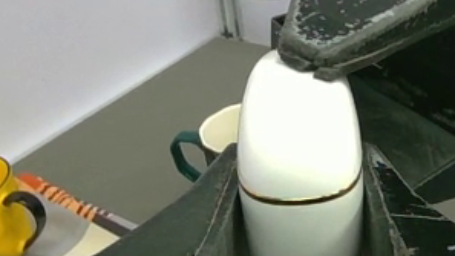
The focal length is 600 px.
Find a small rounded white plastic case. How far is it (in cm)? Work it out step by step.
Location: (301, 192)
Edges: (239, 180), (360, 180)
Span in the image = 360 − 239 = 121 px
Real span ≈ 2.3 cm
Depth = focal length × real span ÷ span in the image = 600 × 2.3 ÷ 121 = 11.4 cm
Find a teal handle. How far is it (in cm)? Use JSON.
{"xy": [186, 138], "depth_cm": 56.0}
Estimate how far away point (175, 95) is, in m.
0.843
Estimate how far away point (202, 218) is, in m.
0.097
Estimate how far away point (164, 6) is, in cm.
92.8
